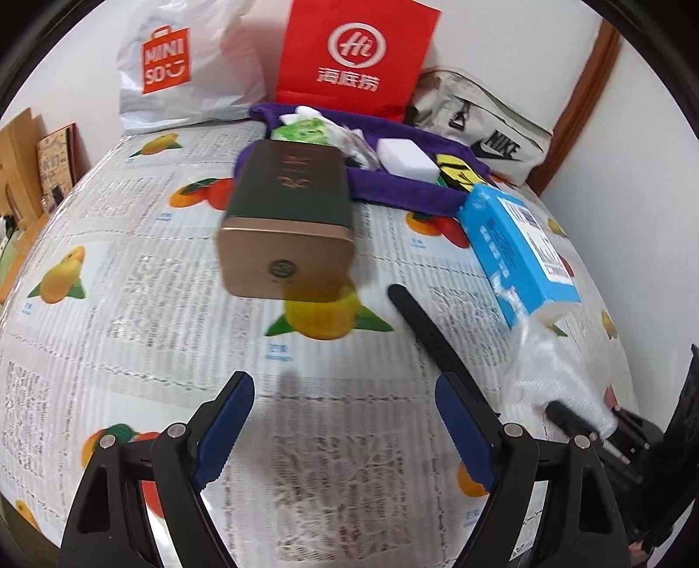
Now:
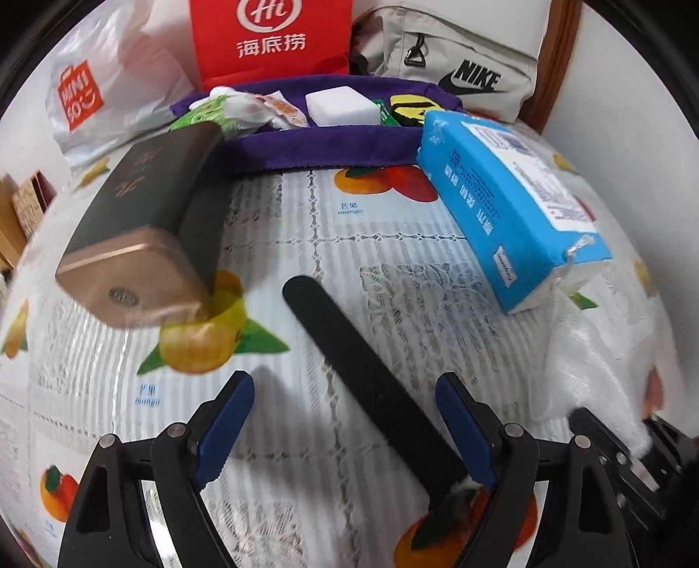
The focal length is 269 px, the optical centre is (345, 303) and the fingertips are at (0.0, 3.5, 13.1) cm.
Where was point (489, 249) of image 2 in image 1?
[505, 287]
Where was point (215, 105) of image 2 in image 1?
[312, 125]
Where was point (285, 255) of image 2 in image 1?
[381, 268]
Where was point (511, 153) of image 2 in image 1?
[526, 225]
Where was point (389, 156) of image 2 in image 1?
[442, 209]
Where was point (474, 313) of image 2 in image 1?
[492, 325]
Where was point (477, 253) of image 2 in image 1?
[495, 288]
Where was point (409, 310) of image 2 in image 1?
[458, 317]
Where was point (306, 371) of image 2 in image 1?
[404, 345]
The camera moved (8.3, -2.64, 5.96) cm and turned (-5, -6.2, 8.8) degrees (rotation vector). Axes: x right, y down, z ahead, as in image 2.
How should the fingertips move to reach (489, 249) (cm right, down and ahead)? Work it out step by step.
In image 1: (505, 287)
Lens distortion: too large to triangulate
Estimated depth ≈ 14.7 cm
Right of the camera ≈ 8.9 cm
Down from the camera ≈ -3.3 cm
From the fingertips = (right, down, depth) - fingertips = (8.9, -3.3, 14.7) - (0.0, 3.5, 13.1) = (8.9, -6.8, 1.6) cm
If I closed now, would that point be between the fingertips? no
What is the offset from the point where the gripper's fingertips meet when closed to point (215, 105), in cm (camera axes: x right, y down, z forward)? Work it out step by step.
In image 1: (312, 125)
Lens distortion: too large to triangulate
Estimated depth ≈ 18.3 cm
Right of the camera ≈ -12.5 cm
Down from the camera ≈ -19.1 cm
From the fingertips = (right, down, depth) - fingertips = (-12.5, -19.1, 18.3) - (0.0, 3.5, 13.1) = (-12.5, -22.6, 5.2) cm
If I closed now, would that point be between the fingertips? no
